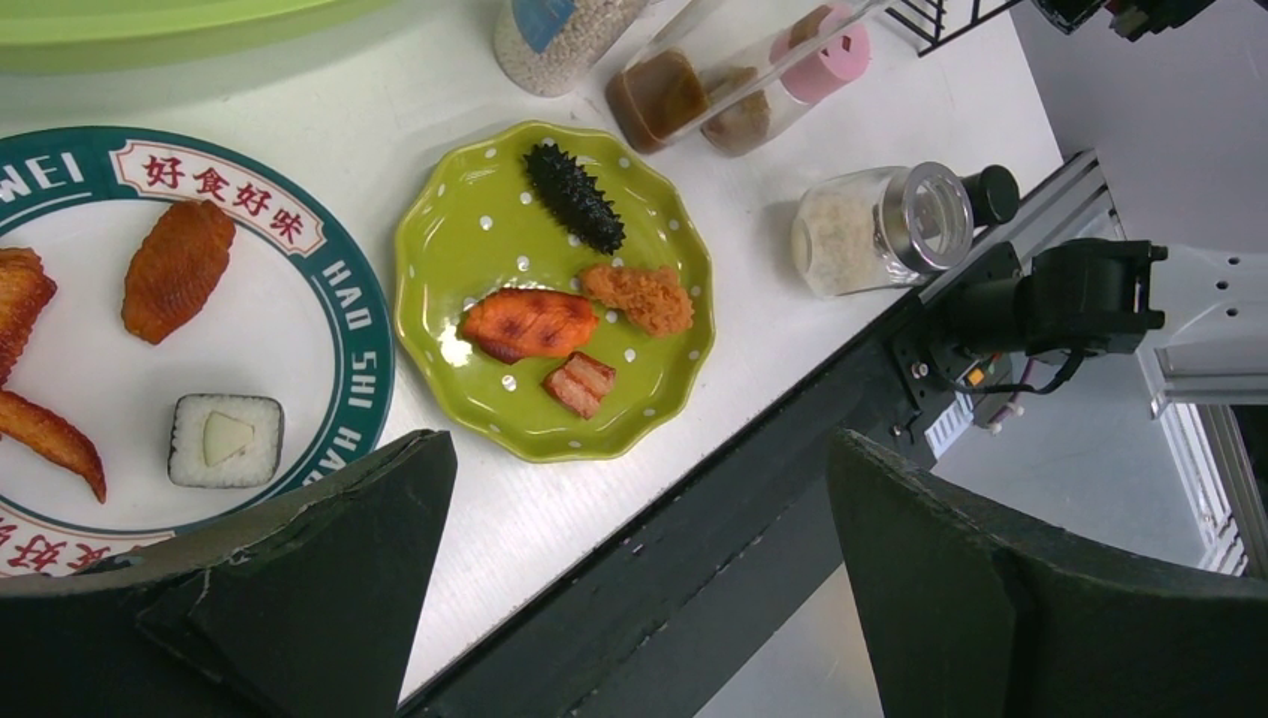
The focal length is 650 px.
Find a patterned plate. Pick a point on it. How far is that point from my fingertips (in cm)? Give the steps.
Where the fingertips would meet: at (635, 446), depth ~ 14.9 cm
Patterned plate: at (482, 240), depth ~ 36.2 cm
Forward = object depth - fingertip depth = 36.2 - 14.9 = 21.3 cm
Right of the fingertips ~ -8.8 cm
Down from the fingertips ~ -8.8 cm
Distance = sqrt(forward**2 + right**2 + down**2) = sqrt(21.3**2 + (-8.8)**2 + (-8.8)**2) = 24.7 cm
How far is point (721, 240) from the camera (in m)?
0.451
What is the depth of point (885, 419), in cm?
52.1
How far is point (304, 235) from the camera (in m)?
0.312
